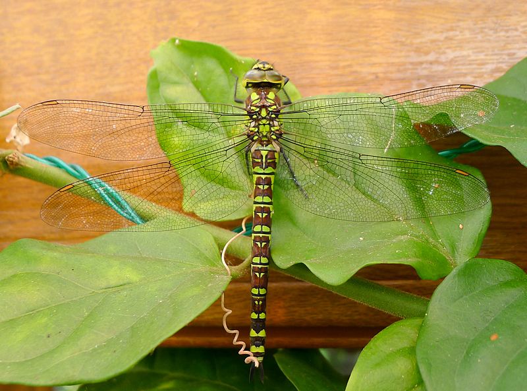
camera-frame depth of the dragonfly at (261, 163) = 0.16 m
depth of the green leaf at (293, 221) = 0.14 m
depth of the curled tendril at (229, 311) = 0.15 m
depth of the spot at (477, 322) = 0.12 m
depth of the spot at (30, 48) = 0.18 m
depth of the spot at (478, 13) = 0.16 m
